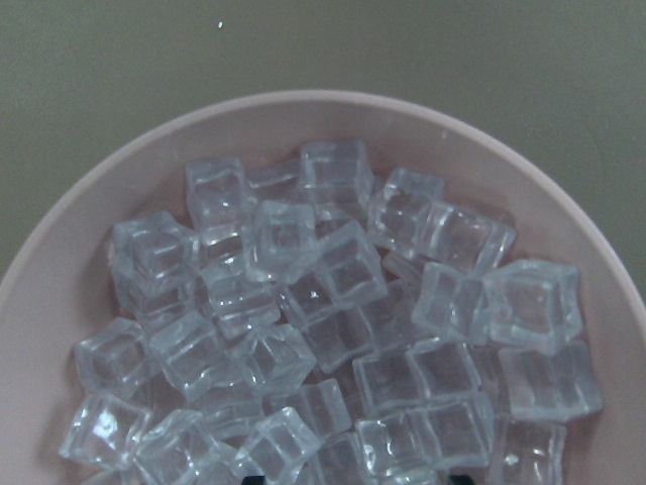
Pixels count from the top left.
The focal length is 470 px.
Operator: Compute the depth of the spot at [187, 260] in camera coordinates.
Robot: 16.7 cm
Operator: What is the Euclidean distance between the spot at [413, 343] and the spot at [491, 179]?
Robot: 6.4 cm
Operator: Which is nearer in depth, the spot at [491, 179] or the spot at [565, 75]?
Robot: the spot at [491, 179]
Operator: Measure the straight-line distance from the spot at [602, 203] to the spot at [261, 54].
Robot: 18.7 cm
